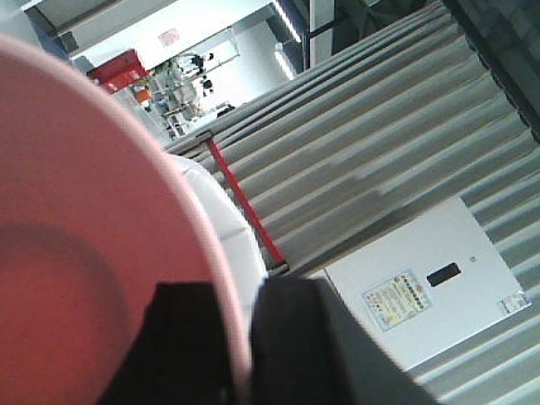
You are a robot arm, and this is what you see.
[request] Of the surface at 291,119 and the surface at 93,97, which has the smaller depth?
[reply] The surface at 93,97
[request] camera to the surface at 248,145 distance pls
[reply] 3.7m
[request] Which sits in front relative to the camera, the surface at 427,291 or the surface at 322,81?
[reply] The surface at 427,291
[request] The surface at 245,160 is how far from the camera?
[reply] 3.7m
[request] What's the camera's distance to the surface at 456,269?
[reply] 2.8m
[request] Estimate the true distance between the surface at 248,145 and the surface at 93,97.
[reply] 3.6m
